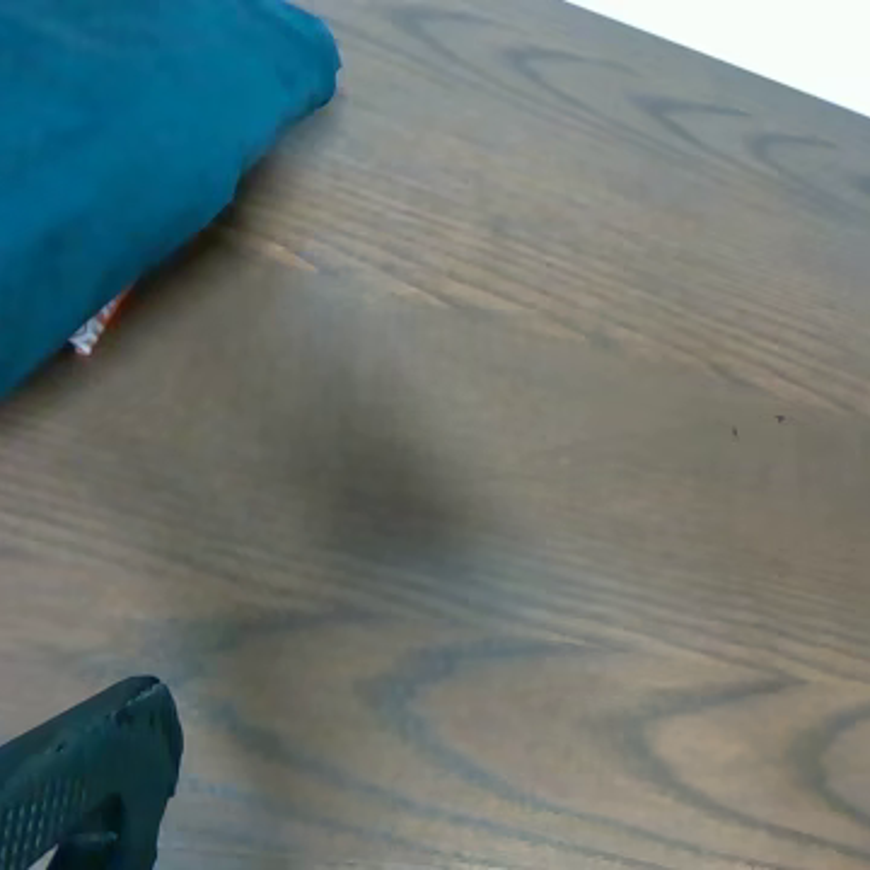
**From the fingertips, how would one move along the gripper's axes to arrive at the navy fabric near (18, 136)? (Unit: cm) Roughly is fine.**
left 20 / up 5 / forward 23

